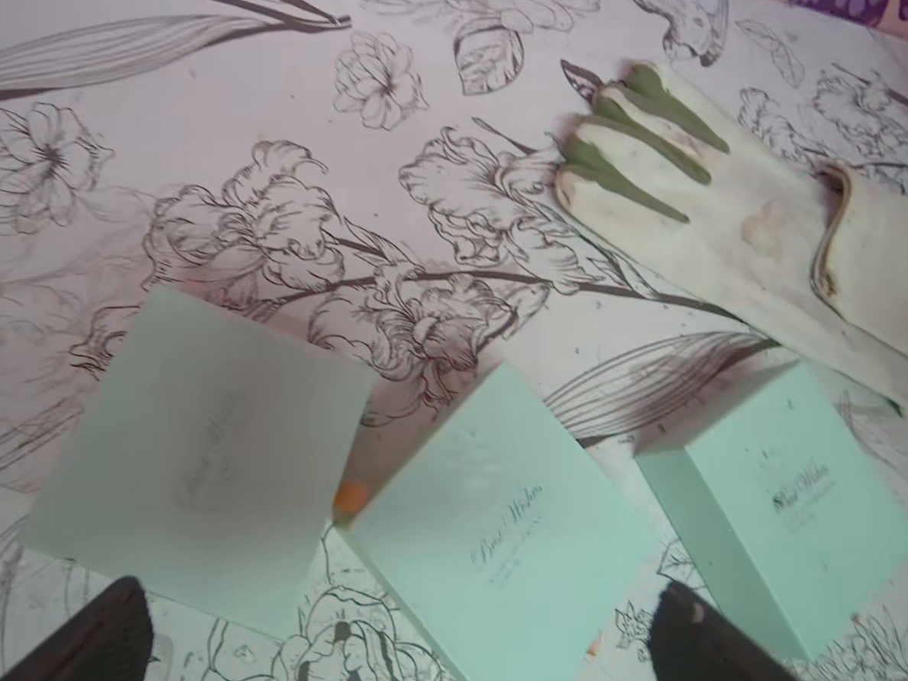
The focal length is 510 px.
I'm aiming for the pale glove at [806, 251]: left or right from here?
right
How far must I push the gripper forward so the fingertips line up with the pale glove at [806, 251] in mm? Just the number.
246
